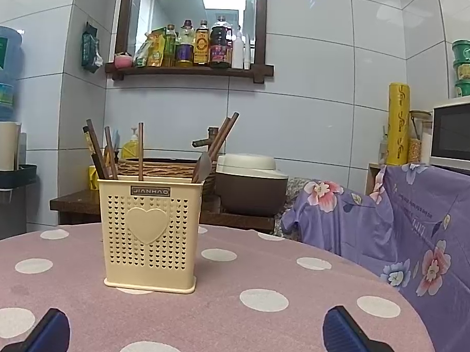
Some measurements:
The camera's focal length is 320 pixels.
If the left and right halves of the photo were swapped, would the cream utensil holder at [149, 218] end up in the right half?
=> yes
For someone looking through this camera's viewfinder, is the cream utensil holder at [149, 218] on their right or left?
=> left
